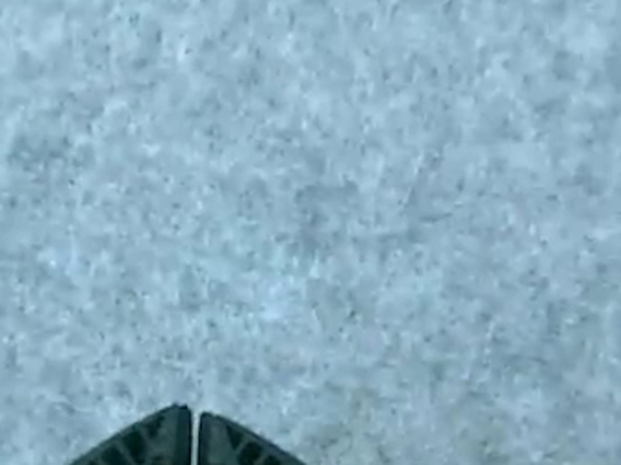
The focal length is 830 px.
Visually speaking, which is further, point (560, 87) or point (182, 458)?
point (560, 87)

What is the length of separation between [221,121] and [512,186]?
0.051 m

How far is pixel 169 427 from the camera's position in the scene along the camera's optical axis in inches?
4.54

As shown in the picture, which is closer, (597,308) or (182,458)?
(182,458)

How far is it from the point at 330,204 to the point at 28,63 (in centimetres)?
5.8

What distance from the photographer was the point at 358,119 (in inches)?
5.74

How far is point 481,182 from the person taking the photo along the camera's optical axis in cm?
14.5

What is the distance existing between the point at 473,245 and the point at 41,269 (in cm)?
7.2

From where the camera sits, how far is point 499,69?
0.150 m

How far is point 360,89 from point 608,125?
0.043 metres

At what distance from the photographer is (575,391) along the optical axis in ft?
0.454

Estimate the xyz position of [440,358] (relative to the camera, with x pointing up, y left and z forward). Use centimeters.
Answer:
(-2.1, -2.1, 13.8)

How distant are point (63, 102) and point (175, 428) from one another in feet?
0.201

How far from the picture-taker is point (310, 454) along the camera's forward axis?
133 millimetres

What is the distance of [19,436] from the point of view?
12.9 centimetres

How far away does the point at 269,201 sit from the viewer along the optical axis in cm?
14.1

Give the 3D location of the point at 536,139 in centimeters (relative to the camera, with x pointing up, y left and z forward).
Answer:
(1.6, -3.9, 14.7)

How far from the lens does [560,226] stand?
0.144 m

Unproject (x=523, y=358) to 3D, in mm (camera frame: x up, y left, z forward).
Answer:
(-21, -35, 139)

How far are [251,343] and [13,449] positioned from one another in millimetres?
41
